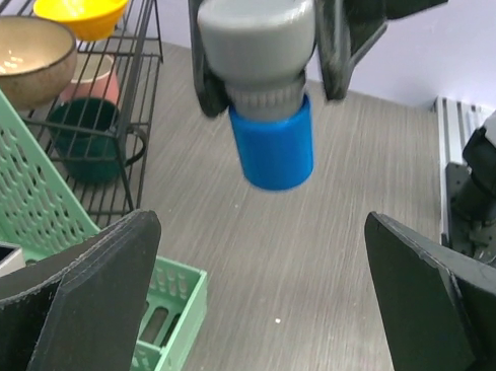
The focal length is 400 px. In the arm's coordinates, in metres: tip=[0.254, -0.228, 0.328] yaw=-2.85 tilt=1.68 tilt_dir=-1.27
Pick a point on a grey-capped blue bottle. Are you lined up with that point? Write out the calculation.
Grey-capped blue bottle: pixel (271, 146)
Spot straight below the gripper: (260, 221)
Offset right in the picture ≈ 0.001 m
Offset up in the picture ≈ 0.003 m
Picture right, in the arm's axes = (cos(yaw), sin(yaw)) = (cos(-2.85), sin(-2.85)) = (-0.958, -0.287)
Picture up, in the arm's axes = (-sin(yaw), cos(yaw)) = (0.287, -0.958)
Move = offset right × picture right + offset up × picture up = 0.001 × (-0.958, -0.287) + 0.003 × (0.287, -0.958) = (0.000, -0.003) m
New position = tip + move = (0.254, -0.228) + (0.000, -0.003) = (0.254, -0.231) m
Length of the move = √(0.000² + (-0.003)²) = 0.003 m
Lined up (within 0.02 m)? 0.003 < 0.02, so yes
